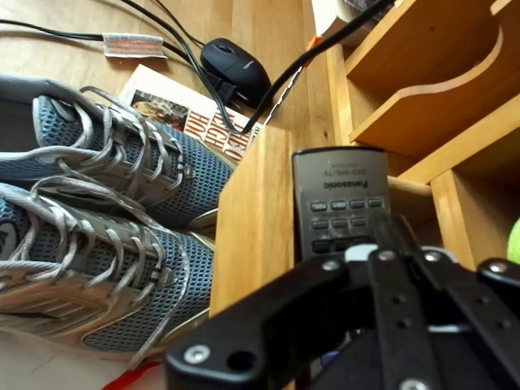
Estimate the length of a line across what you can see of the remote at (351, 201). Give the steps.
True size ≈ 4.1 cm
Edge pixels: (294, 205), (390, 200)
Apparent size = √((390 - 294)² + (205 - 200)²) = 96 px
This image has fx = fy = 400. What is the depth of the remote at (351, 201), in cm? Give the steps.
Distance = focal length × true size / apparent size = 400 × 4.1 / 96 = 17.1 cm
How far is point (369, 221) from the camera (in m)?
0.165
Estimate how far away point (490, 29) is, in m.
0.333
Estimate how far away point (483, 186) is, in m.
0.259
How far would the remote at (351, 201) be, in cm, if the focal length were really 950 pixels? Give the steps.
Distance = focal length × true size / apparent size = 950 × 4.1 / 96 = 40.6 cm
